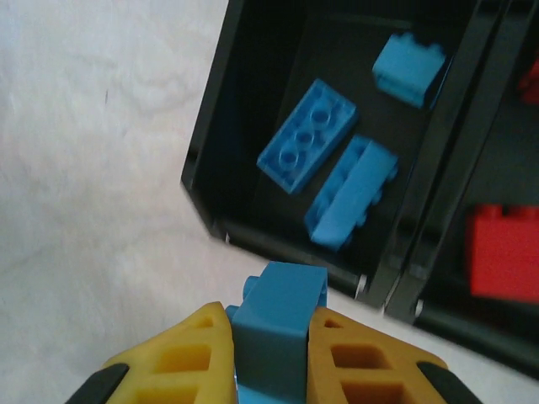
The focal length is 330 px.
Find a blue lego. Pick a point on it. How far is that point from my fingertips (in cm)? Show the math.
Where the fingertips would meet: pixel (270, 327), depth ≈ 9.3 cm
Blue lego: pixel (352, 187), depth ≈ 18.5 cm
Ahead = object depth - fingertip depth = 18.5 - 9.3 = 9.2 cm
Right of the fingertips ≈ 4.7 cm
Down from the fingertips ≈ -4.4 cm
Total distance = sqrt(ahead^2 + right^2 + down^2) = sqrt(9.2^2 + 4.7^2 + (-4.4)^2) = 11.2 cm
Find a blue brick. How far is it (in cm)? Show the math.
Pixel: (324, 115)
Opposite edges: (275, 181), (339, 95)
Apparent size = sqrt((339 - 275)^2 + (181 - 95)^2) = 107 px
Physical size ≈ 6.5 cm
Distance = focal length * physical size / apparent size = 330 * 6.5 / 107 = 20.0 cm
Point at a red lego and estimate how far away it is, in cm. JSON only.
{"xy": [502, 244], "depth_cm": 15.9}
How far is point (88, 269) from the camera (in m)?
0.327
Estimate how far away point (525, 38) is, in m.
0.119
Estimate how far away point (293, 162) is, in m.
0.212
